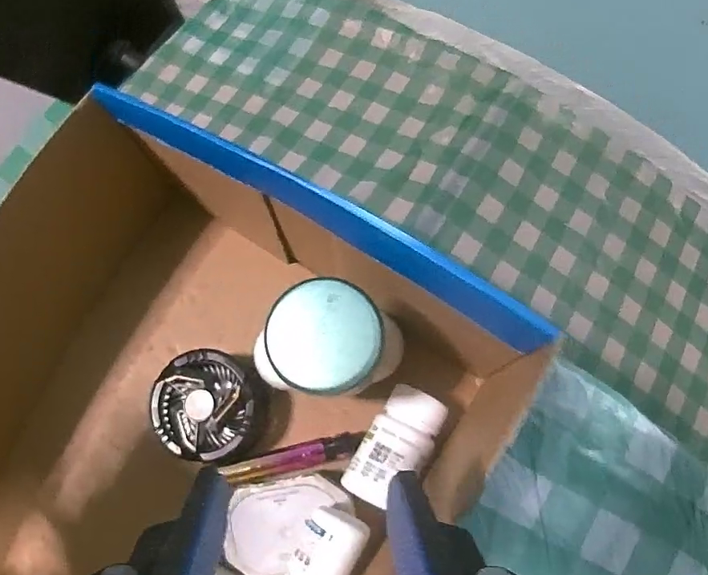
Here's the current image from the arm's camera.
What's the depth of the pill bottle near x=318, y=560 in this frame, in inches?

Approx. 7.3 in.

